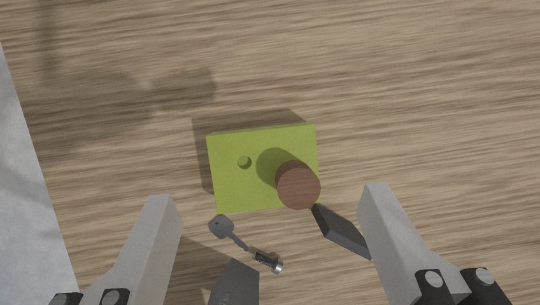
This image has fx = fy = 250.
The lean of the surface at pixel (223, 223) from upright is 90°.
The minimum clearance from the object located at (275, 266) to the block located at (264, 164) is 6.8 cm.
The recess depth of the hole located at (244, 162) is 0.7 cm.
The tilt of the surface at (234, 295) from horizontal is 90°.
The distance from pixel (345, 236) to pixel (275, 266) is 10.8 cm.
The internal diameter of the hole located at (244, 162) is 1.5 cm.
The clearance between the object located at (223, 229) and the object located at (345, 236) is 9.2 cm.
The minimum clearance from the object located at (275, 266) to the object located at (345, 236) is 7.2 cm.
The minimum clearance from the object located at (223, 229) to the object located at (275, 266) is 0.7 cm.
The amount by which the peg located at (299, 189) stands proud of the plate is 3.6 cm.
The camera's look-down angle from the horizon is 80°.
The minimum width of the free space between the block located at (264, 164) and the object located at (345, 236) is 1.7 cm.
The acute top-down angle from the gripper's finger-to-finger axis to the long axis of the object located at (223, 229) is 49°.
